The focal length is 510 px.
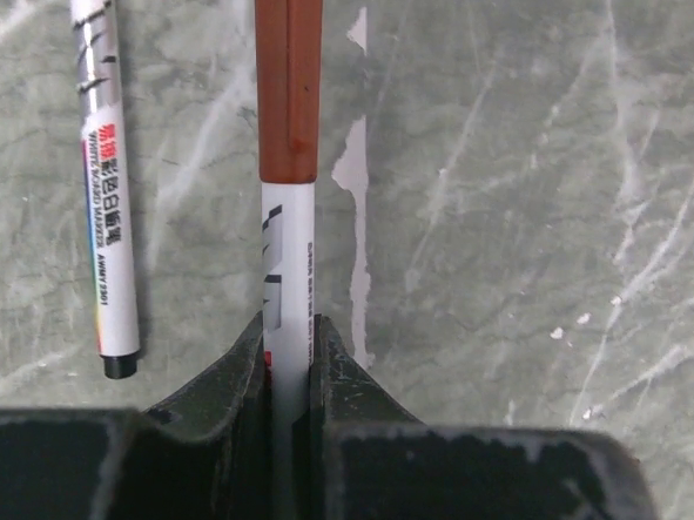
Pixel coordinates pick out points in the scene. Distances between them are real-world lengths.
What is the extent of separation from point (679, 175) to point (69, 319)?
7.80 inches

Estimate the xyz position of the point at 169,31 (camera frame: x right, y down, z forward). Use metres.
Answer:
(-0.047, -0.060, 0.130)

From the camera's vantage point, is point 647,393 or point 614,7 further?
point 647,393

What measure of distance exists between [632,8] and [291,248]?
13.7 centimetres

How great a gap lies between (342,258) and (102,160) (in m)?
0.071

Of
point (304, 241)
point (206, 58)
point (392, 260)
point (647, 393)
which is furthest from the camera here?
point (647, 393)

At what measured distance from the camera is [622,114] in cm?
16.5

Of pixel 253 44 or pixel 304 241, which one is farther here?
pixel 253 44

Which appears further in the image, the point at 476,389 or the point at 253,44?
the point at 476,389

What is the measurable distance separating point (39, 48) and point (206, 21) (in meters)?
0.043

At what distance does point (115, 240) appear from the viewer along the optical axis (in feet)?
0.422

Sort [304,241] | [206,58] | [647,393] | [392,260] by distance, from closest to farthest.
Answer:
[304,241] < [206,58] < [392,260] < [647,393]

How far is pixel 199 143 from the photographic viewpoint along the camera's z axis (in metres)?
0.137

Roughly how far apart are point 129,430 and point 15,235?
12.3cm

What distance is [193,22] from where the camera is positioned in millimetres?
131

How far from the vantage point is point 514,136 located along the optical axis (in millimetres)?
158

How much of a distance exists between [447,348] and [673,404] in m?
0.096

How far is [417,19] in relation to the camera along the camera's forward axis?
145 mm

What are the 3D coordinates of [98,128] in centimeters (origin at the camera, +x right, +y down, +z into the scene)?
(-6.2, -3.3, 12.2)

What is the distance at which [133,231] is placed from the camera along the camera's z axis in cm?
13.8

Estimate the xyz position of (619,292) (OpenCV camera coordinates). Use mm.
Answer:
(94, 11, 179)

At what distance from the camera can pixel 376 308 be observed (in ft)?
0.521

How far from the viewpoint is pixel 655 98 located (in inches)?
6.58
